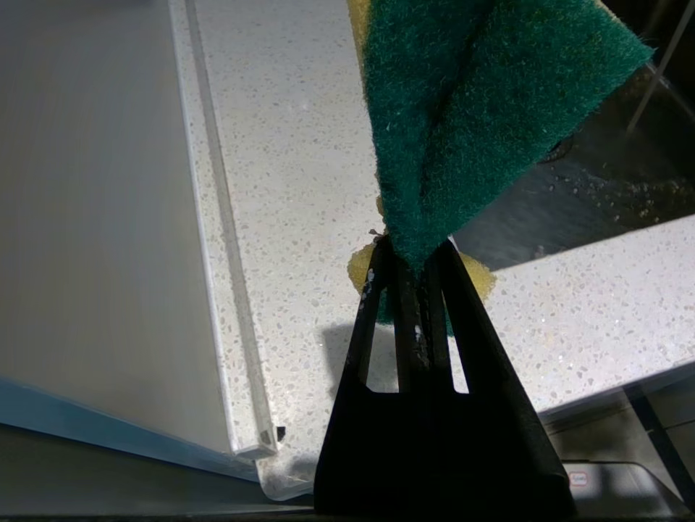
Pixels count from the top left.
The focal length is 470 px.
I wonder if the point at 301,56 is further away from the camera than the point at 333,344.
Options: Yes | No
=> Yes
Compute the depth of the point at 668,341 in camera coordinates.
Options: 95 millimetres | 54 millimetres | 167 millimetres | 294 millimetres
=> 294 millimetres
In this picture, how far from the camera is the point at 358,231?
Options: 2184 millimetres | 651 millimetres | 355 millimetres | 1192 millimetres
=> 355 millimetres
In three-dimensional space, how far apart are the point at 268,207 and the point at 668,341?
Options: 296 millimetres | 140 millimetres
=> 296 millimetres
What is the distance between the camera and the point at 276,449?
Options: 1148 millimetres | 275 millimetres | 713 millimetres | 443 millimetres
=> 275 millimetres
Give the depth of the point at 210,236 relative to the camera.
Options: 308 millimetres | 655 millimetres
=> 308 millimetres
